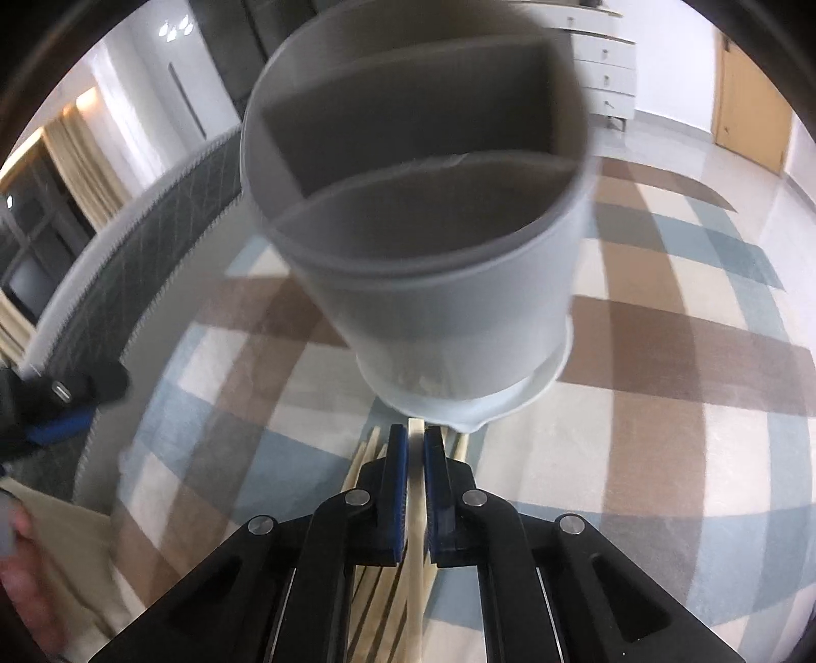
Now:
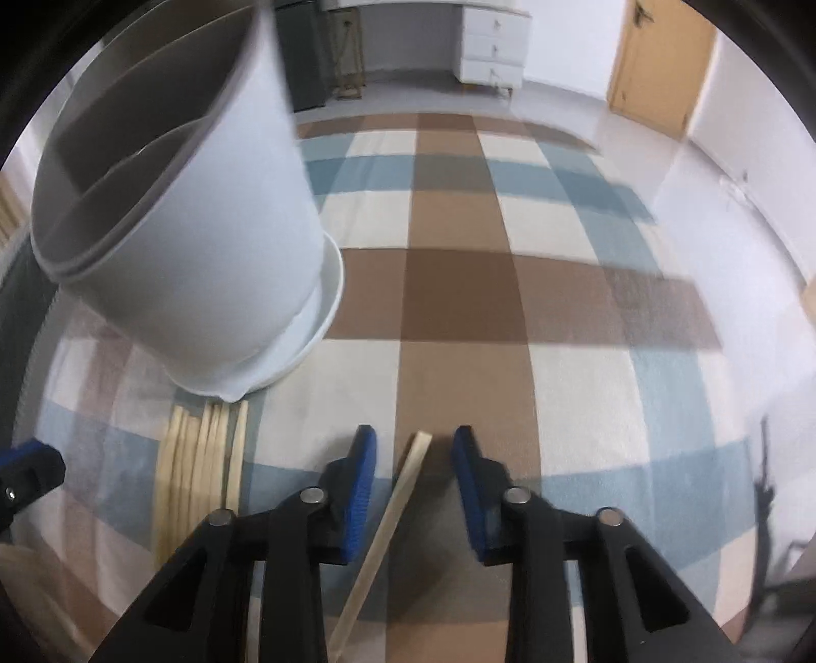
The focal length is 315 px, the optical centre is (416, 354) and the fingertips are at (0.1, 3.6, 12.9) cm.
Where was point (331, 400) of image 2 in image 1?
[553, 439]
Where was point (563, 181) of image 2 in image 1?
[713, 241]
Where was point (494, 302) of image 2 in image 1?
[678, 362]
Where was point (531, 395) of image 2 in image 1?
[703, 448]
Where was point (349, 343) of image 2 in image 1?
[566, 387]
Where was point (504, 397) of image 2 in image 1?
[686, 447]
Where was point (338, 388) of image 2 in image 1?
[559, 428]
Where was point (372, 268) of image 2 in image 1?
[582, 316]
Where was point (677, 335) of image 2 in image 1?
[798, 402]
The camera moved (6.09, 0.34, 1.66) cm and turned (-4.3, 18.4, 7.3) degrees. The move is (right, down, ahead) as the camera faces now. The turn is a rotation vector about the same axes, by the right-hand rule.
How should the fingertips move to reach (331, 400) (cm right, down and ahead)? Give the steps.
Same point in image 1: (553, 439)
Lens distortion: too large to triangulate
Depth: about 13.6 cm
Right of the camera: about -3.8 cm
Down from the camera: about 2.1 cm
From the fingertips = (right, down, depth) - fingertips = (-3.8, 2.1, 13.6) - (0.1, 3.6, 12.9) = (-3.9, -1.5, 0.7) cm
Would closing now pinch that exact spot? maybe
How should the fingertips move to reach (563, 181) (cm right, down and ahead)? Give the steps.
Same point in image 1: (713, 241)
Lens distortion: too large to triangulate
Depth: about 22.3 cm
Right of the camera: about 12.9 cm
Down from the camera: about -15.1 cm
From the fingertips = (right, down, depth) - fingertips = (12.9, -15.1, 22.3) - (0.1, 3.6, 12.9) = (12.8, -18.7, 9.4) cm
Would closing now pinch that exact spot? no
